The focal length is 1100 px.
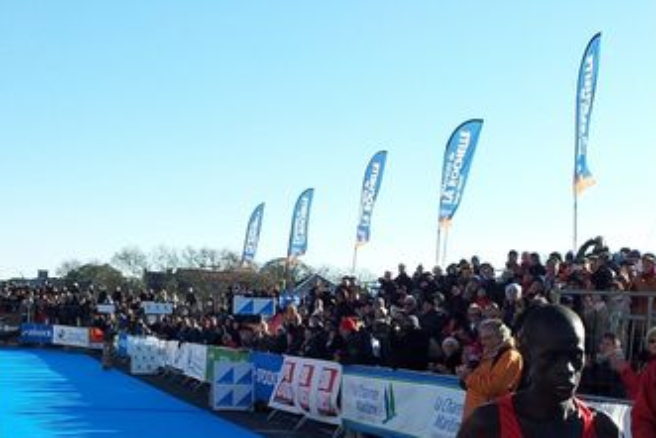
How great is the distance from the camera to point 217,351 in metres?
22.5

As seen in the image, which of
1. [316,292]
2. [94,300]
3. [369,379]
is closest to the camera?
[369,379]

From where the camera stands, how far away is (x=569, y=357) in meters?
3.17

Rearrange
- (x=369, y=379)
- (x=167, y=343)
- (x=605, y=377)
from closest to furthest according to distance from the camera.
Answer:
(x=605, y=377), (x=369, y=379), (x=167, y=343)

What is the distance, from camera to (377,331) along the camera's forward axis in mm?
16810

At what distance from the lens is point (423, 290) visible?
19289 mm

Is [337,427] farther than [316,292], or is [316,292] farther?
[316,292]

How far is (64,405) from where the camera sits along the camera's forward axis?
2034cm

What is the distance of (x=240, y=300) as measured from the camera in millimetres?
31522

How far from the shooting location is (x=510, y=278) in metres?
15.9

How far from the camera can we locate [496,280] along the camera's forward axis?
16.1 m

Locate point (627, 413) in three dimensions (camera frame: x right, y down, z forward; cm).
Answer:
(257, 167, 940)

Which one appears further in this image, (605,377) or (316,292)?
(316,292)

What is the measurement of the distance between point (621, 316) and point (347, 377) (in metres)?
4.59

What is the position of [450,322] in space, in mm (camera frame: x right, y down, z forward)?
(1741, 1461, 15505)

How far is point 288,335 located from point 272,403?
206 centimetres

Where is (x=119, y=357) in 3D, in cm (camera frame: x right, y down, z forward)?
(-763, 509, 4006)

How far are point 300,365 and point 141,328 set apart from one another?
22.5m

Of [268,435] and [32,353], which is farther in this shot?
[32,353]

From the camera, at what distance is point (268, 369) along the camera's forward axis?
2051 cm

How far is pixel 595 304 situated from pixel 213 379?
10.0 m

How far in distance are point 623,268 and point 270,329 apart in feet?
38.7

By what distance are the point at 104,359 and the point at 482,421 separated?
110 feet
